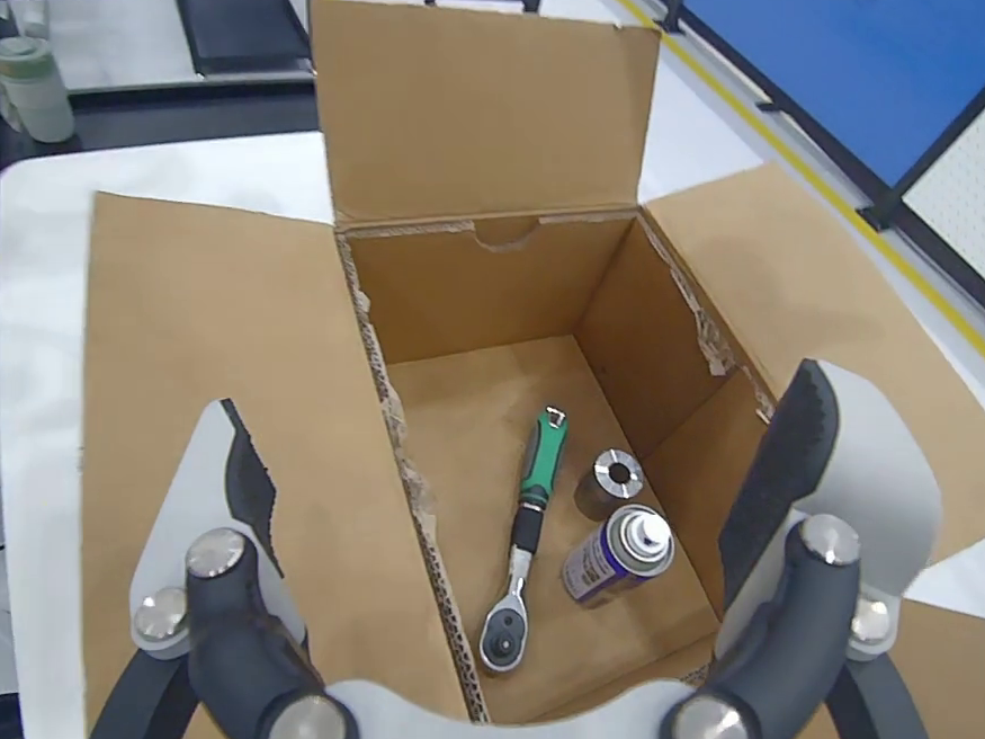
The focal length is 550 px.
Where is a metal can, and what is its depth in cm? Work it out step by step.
Location: (628, 548)
Edge pixels: (593, 532), (641, 583)
Apparent size = √((641 - 593)² + (583 - 532)²) = 70 px
True size ≈ 3.9 cm
Distance = focal length × true size / apparent size = 550 × 3.9 / 70 = 30.6 cm
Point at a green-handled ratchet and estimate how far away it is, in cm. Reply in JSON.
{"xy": [503, 634], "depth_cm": 34.0}
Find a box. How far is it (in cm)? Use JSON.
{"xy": [493, 270], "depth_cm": 41.9}
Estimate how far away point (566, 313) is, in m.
0.49
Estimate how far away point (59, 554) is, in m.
0.33
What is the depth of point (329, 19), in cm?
28.4
